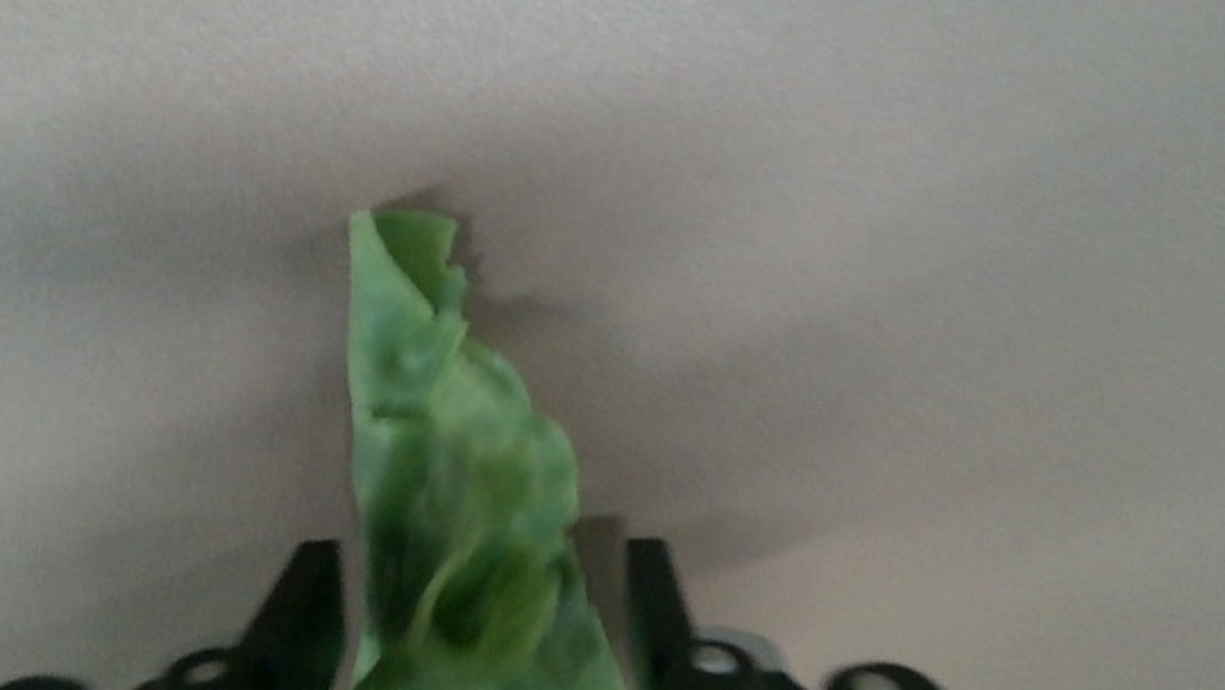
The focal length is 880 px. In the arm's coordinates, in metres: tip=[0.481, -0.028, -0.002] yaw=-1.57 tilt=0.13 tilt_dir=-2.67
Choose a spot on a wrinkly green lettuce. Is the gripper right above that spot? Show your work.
Wrinkly green lettuce: at (486, 684)
Where the gripper would land: (482, 577)
Offset right in the image ≈ 0.001 m
Offset up in the image ≈ 0.005 m, after correcting for the viewing angle (in raw pixels, the point is below the landing spot)
Image right, in the arm's axes = (cos(yaw), sin(yaw)) = (cos(-1.57), sin(-1.57)) = (0.001, -1.000)
Image up, in the arm's axes = (-sin(yaw), cos(yaw)) = (1.000, 0.001)
Move = offset right × image right + offset up × image up = 0.001 × (0.001, -1.000) + 0.005 × (1.000, 0.001) = (0.005, -0.001) m
Target = tip + move = (0.481, -0.028) + (0.005, -0.001) = (0.486, -0.029) m
Distance to move = √(0.005² + (-0.001)²) = 0.005 m
Lined up (within 0.02 m)? 0.005 < 0.02, so yes
